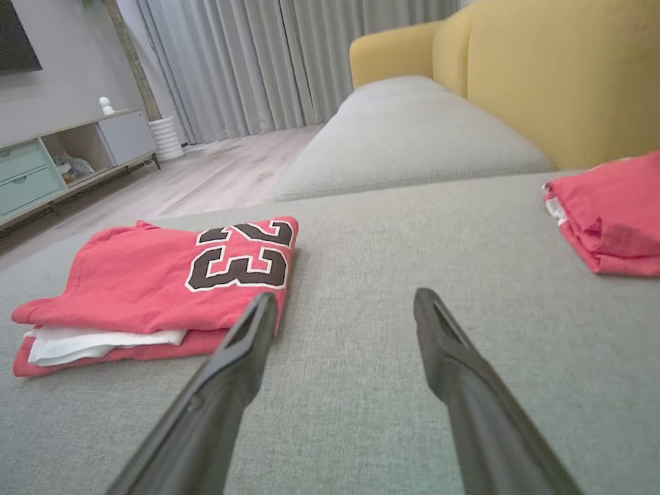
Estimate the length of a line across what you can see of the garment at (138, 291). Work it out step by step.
Actual size: about 21.2 cm
Edges: (18, 307), (288, 272)
Apparent size = sqrt((288 - 18)^2 + (307 - 272)^2) = 272 px
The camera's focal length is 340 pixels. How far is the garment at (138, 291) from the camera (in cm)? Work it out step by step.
Depth = focal length * actual size / apparent size = 340 * 21.2 / 272 = 26.5 cm
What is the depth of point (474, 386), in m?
0.071
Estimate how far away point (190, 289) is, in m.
0.247
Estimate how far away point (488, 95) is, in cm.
109.4
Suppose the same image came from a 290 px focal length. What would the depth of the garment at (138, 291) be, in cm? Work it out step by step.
Depth = focal length * actual size / apparent size = 290 * 21.2 / 272 = 22.6 cm
